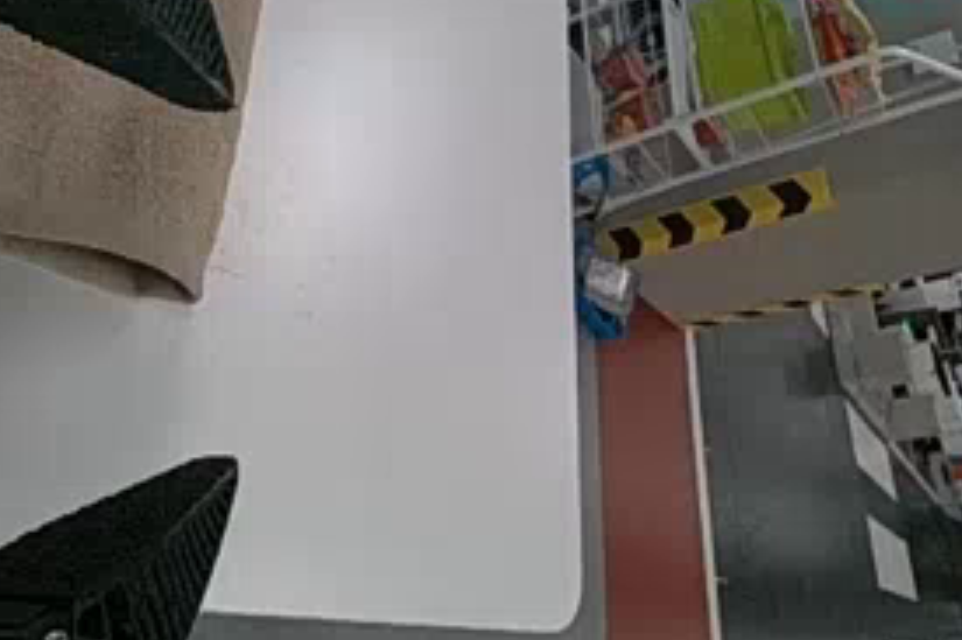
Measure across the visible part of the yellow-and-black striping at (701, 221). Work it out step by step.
Physical size ≈ 74.5 cm
Edge pixels: (606, 248), (828, 186)
Size in pixels = √((828 - 606)² + (248 - 186)²) = 230 px
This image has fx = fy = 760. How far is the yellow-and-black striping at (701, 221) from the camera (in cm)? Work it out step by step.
Distance from the camera = focal length × physical size / size in pixels = 760 × 74.5 / 230 = 246.2 cm
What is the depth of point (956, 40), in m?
2.25
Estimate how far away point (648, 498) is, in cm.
272.4
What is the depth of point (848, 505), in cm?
549.1
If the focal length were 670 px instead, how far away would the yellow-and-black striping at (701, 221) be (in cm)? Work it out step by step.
Distance from the camera = focal length × physical size / size in pixels = 670 × 74.5 / 230 = 217.0 cm
